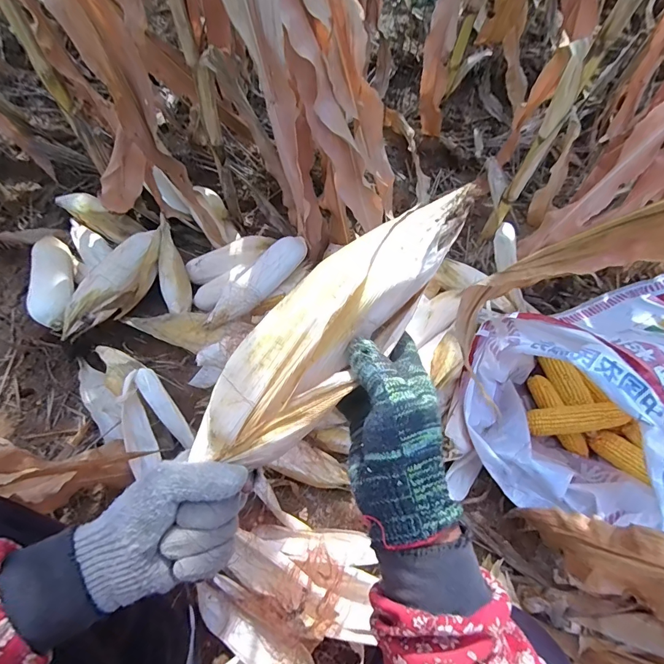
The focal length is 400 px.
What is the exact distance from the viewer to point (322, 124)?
0.595 m

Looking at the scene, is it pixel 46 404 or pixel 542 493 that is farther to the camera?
pixel 46 404

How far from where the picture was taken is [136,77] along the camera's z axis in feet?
2.159

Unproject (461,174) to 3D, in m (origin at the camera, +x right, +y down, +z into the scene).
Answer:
(0.392, -0.476, 1.201)

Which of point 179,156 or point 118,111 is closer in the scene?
point 118,111

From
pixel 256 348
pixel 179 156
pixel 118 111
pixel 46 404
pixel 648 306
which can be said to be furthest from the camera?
pixel 179 156

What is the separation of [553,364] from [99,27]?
99.3 centimetres

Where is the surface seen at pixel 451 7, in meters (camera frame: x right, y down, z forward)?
(0.279, -0.760, 0.930)

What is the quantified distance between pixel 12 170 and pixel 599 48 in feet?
4.385

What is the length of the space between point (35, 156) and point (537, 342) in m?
1.260

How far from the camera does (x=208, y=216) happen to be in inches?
34.87

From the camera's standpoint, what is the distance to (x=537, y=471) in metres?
0.682

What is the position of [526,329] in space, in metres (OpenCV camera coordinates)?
(0.332, -0.005, 0.678)

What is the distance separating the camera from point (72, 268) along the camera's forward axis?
2.871 ft

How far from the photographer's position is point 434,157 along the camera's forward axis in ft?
3.919

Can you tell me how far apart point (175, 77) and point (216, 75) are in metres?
0.263

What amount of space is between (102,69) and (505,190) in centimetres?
75.7

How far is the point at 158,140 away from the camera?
72.6 cm

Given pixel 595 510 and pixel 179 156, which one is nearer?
pixel 595 510

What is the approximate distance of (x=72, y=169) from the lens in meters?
1.033

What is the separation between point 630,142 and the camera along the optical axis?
26.62 inches

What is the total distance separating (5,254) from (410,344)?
3.272 ft

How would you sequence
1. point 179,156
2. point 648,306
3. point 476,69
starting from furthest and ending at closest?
point 476,69, point 179,156, point 648,306
